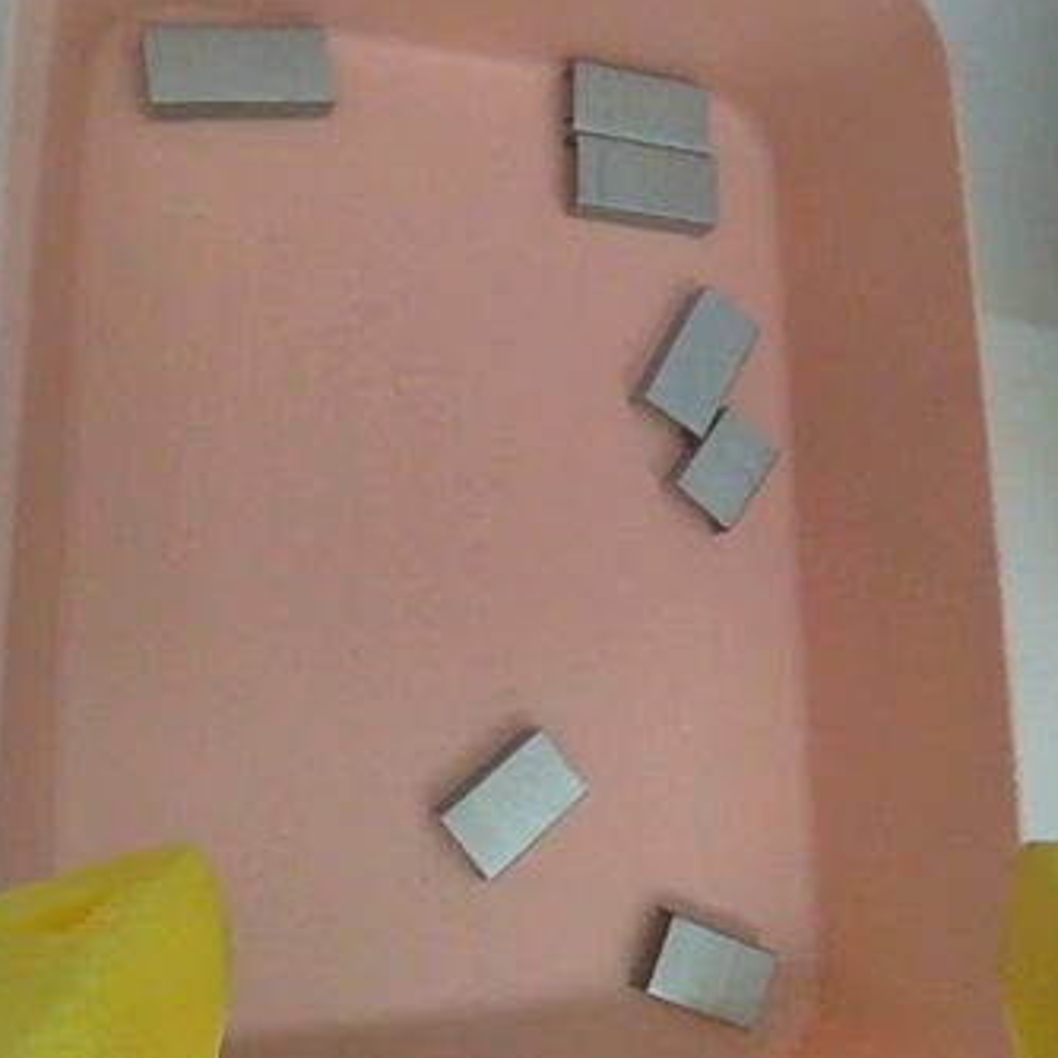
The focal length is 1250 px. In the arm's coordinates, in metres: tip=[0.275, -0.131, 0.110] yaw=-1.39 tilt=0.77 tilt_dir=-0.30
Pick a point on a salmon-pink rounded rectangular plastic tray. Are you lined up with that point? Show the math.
Salmon-pink rounded rectangular plastic tray: pixel (334, 517)
Where the gripper would land if it went straight down: (346, 820)
Gap right in the picture ≈ -0.003 m
Gap up in the picture ≈ 0.043 m
Picture right, in the arm's axes = (cos(yaw), sin(yaw)) = (cos(-1.39), sin(-1.39)) = (0.180, -0.984)
Picture up, in the arm's axes = (-sin(yaw), cos(yaw)) = (0.984, 0.180)
Move = gap right × picture right + gap up × picture up = -0.003 × (0.180, -0.984) + 0.043 × (0.984, 0.180) = (0.042, 0.011) m
Target = tip + move = (0.275, -0.131) + (0.042, 0.011) = (0.317, -0.120) m
Length of the move = √(0.042² + 0.011²) = 0.043 m
Lined up (within 0.02 m)? 0.043 ≥ 0.02, so no
